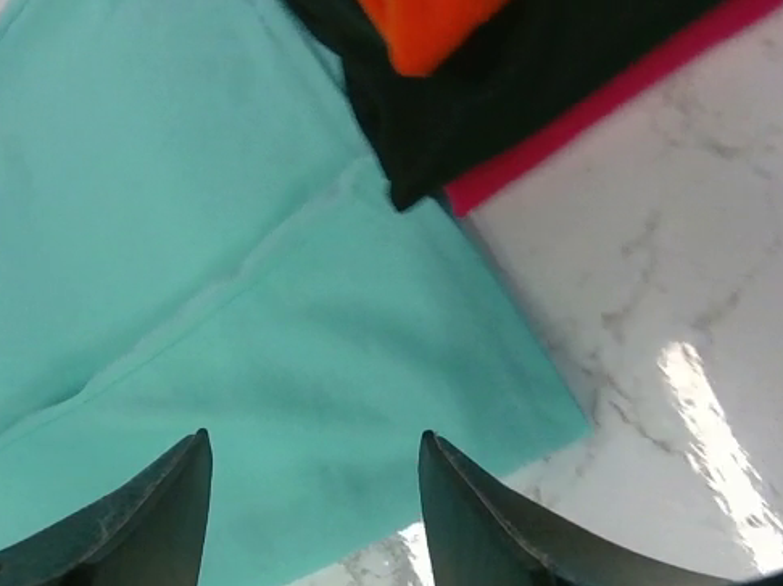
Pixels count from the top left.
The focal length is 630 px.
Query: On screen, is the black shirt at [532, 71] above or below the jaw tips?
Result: Above.
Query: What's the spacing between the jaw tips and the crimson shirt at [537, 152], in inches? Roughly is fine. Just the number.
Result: 5
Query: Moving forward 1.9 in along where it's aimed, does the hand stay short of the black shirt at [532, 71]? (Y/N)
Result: Y.
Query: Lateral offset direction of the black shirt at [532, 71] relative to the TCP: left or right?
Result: right
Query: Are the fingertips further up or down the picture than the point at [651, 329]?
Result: Down.
